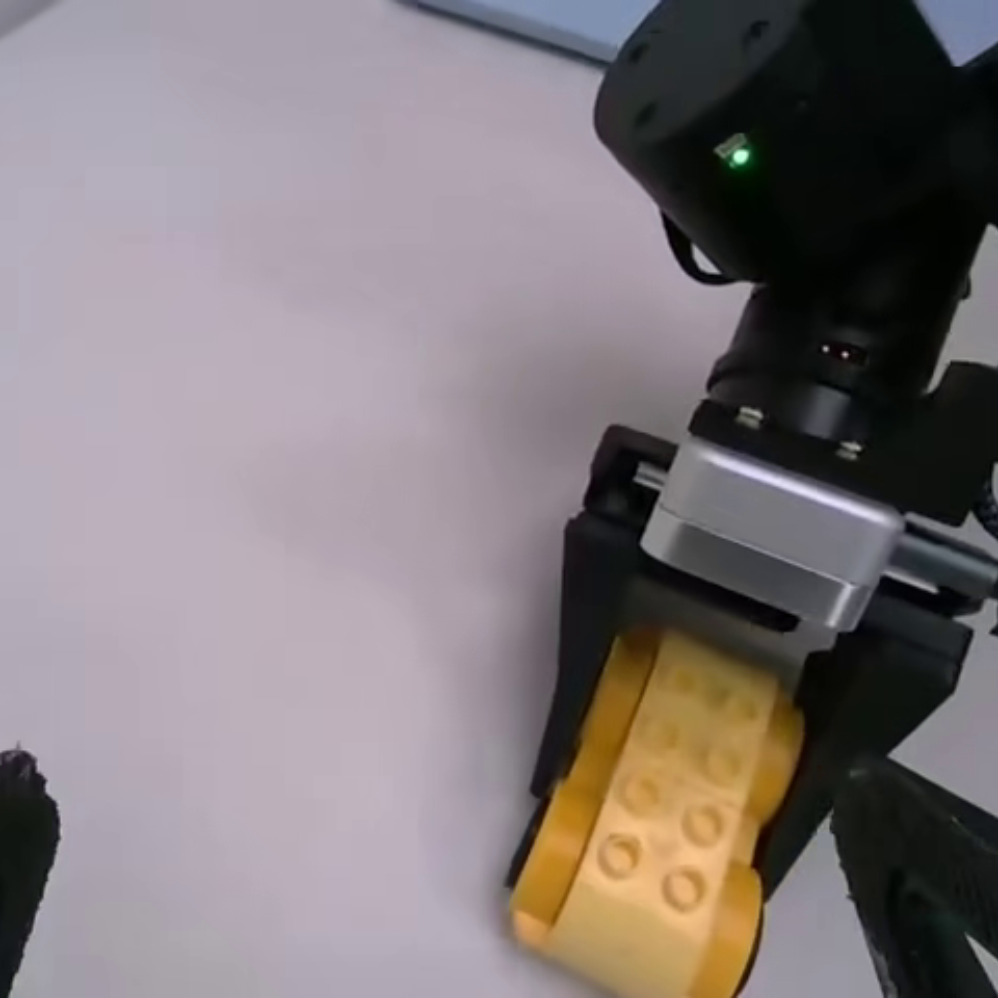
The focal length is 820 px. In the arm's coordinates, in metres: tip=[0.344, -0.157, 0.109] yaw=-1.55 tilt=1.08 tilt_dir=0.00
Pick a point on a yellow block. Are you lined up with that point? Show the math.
Yellow block: at (637, 893)
Spot straight below the gripper: (422, 957)
Gap right in the picture ~ 0.052 m
Gap up in the picture ~ 0.011 m
Picture right, in the arm's axes = (cos(yaw), sin(yaw)) = (cos(-1.55), sin(-1.55)) = (0.021, -1.000)
Picture up, in the arm's axes = (-sin(yaw), cos(yaw)) = (1.000, 0.021)
Move = gap right * picture right + gap up * picture up = 0.052 * (0.021, -1.000) + 0.011 * (1.000, 0.021) = (0.012, -0.052) m
New position = tip + move = (0.344, -0.157) + (0.012, -0.052) = (0.356, -0.209) m
Distance to move = sqrt(0.012**2 + (-0.052)**2) = 0.053 m
Lined up (within 0.02 m)? 0.053 >= 0.02, so no
